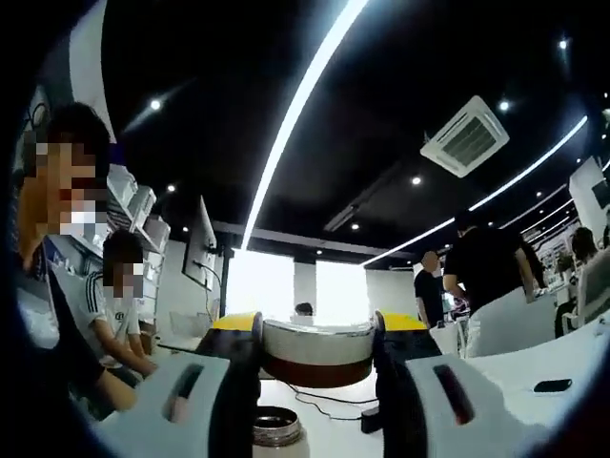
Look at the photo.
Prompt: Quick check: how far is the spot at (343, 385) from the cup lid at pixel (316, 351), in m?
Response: 0.03 m

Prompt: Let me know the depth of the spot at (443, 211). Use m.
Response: 3.47 m

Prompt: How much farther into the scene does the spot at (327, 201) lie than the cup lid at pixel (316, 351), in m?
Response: 3.25 m

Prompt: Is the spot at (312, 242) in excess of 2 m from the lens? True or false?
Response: true

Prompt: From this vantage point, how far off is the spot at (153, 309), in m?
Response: 2.28 m

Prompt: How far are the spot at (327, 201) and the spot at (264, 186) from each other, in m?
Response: 1.27 m

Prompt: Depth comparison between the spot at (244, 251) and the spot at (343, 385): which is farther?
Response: the spot at (244, 251)

